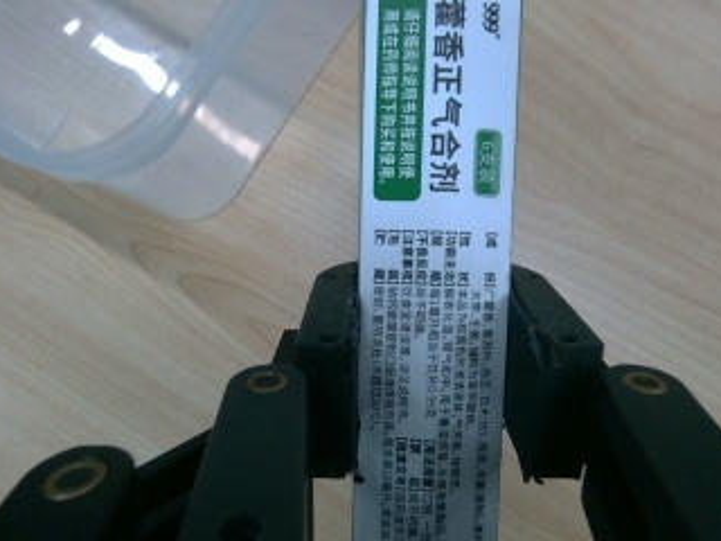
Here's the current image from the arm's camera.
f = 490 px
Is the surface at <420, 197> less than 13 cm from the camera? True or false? true
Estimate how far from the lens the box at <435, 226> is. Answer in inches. ~4 in
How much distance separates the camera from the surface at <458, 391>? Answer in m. ~0.09 m
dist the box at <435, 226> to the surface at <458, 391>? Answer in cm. ~3 cm
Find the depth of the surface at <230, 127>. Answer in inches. ~10 in
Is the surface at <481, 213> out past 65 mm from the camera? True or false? true
